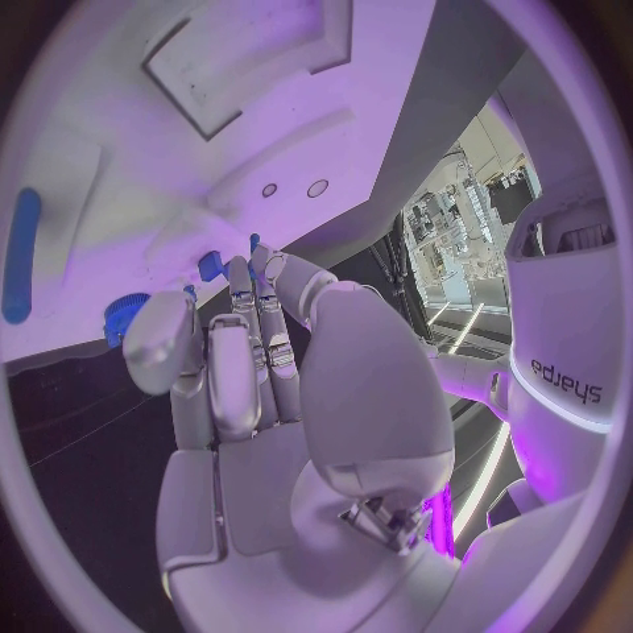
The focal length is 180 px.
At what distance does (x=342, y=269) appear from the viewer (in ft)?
2.24

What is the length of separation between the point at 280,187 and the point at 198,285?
0.15m

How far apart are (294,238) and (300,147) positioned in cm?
14.9

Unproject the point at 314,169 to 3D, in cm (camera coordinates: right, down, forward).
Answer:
(0.3, -9.5, 12.6)

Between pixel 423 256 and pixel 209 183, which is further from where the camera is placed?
pixel 423 256

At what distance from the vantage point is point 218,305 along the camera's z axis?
0.36m

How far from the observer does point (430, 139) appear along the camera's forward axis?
0.459 feet

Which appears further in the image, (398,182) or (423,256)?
(423,256)

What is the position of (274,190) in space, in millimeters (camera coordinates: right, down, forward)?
(-28, -80, 127)

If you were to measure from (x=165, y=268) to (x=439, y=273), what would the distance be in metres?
4.01

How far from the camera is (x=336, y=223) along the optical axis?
10.93 inches

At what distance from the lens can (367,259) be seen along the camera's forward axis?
0.68 metres

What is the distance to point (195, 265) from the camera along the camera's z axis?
158 mm

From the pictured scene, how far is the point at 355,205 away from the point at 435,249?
12.181ft

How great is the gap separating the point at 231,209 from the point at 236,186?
0.069 ft

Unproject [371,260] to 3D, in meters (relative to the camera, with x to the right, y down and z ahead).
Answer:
(0.244, -0.177, 0.677)

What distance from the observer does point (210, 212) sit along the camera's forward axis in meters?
0.11

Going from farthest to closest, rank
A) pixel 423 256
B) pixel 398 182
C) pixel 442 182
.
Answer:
pixel 423 256, pixel 442 182, pixel 398 182

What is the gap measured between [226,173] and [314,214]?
12.9cm

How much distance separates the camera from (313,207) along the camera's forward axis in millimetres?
186

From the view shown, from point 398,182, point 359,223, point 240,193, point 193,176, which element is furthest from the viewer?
point 359,223

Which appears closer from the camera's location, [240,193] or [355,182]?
[240,193]

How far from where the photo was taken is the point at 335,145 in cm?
11.2
